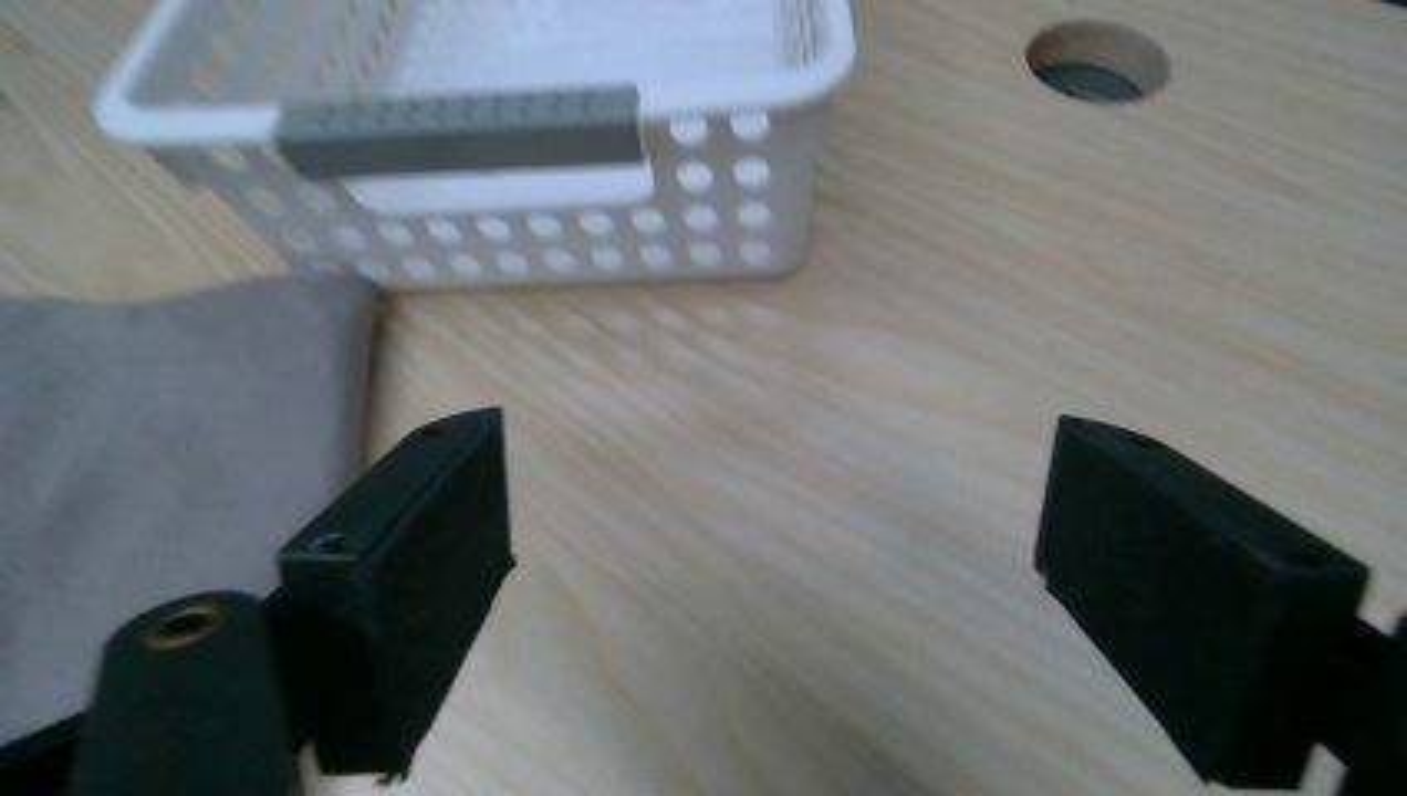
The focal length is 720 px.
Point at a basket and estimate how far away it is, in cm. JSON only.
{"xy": [499, 134], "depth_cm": 15.3}
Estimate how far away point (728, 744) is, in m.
0.156
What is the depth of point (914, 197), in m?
0.231
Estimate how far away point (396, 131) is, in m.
0.153
